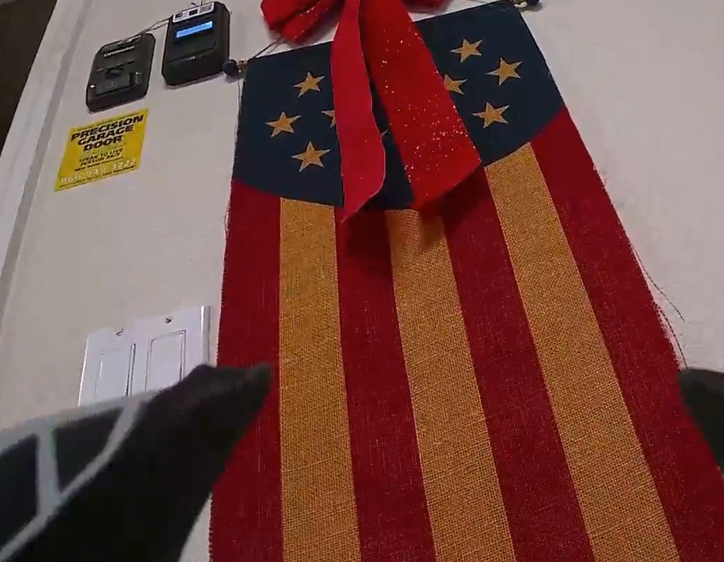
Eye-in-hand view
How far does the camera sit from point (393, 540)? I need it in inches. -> 17.8
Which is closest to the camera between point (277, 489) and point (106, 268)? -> point (277, 489)
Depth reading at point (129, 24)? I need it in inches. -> 36.3
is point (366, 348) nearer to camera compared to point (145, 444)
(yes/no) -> no
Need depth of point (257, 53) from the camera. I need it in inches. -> 31.5
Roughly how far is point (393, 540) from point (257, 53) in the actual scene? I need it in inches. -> 22.7
